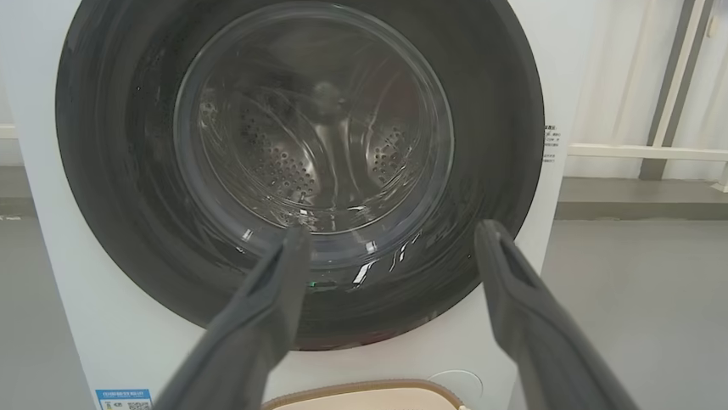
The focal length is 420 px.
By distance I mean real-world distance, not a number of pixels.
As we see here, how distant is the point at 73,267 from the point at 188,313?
0.141 m

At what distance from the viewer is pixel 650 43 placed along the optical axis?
1442 millimetres

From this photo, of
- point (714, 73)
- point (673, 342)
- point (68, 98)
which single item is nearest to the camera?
point (68, 98)

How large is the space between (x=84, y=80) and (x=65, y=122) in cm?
4.7

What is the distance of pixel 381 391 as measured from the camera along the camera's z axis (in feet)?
1.887

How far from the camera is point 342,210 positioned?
0.528m

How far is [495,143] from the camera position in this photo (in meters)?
0.432

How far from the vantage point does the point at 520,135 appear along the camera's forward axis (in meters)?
0.420

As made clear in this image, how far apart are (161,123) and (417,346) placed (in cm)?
42.1

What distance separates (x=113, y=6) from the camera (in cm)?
36.6

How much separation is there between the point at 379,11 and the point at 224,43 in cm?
15.8

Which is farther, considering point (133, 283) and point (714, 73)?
point (714, 73)

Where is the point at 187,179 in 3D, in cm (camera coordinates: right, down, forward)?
(-19.4, -2.8, 47.8)

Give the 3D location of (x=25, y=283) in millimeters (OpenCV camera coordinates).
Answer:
(-791, 186, 1034)

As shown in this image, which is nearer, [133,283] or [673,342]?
[133,283]

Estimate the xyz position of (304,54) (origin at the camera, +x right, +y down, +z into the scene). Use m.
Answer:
(-0.061, -0.157, 0.436)

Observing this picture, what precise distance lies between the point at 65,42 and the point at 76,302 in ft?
0.987

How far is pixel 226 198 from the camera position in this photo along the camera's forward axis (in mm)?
506

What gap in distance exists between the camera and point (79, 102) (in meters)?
0.395

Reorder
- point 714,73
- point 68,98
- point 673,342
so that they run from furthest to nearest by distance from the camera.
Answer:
point 714,73 → point 673,342 → point 68,98

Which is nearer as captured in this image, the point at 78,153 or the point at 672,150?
the point at 78,153

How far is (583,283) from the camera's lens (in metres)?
1.056
